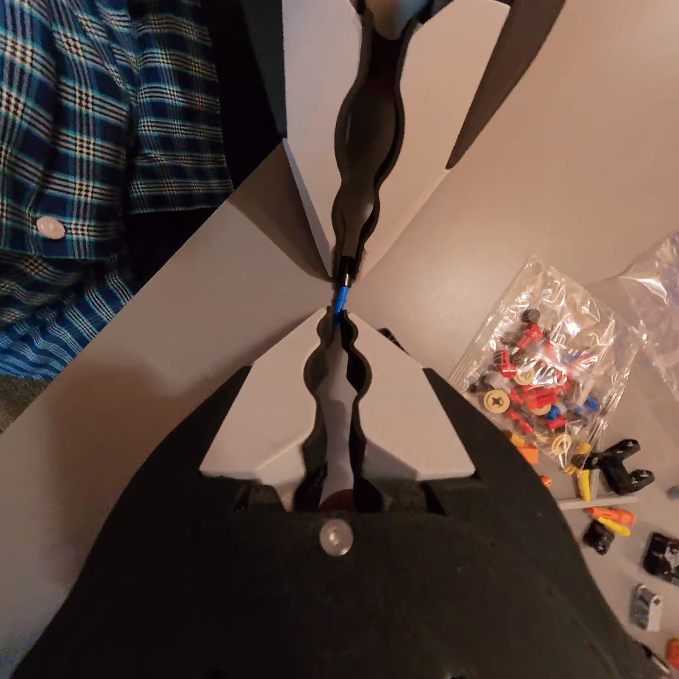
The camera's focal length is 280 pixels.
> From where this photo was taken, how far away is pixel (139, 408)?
0.147 m.
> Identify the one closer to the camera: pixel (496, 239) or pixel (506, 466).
Pixel (506, 466).
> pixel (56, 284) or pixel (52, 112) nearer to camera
Pixel (52, 112).
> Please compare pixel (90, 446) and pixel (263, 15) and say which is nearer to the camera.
Pixel (263, 15).
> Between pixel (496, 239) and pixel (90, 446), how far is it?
0.245 m.
